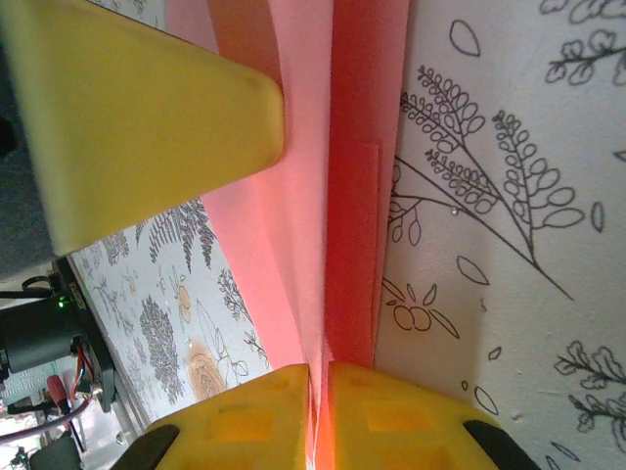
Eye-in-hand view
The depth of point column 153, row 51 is 5 centimeters.
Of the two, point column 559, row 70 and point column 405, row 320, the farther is point column 405, row 320.
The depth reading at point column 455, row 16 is 6 centimeters.
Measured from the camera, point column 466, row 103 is 6 centimeters away.
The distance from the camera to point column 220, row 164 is 6 centimeters.
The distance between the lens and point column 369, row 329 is 8 centimeters.
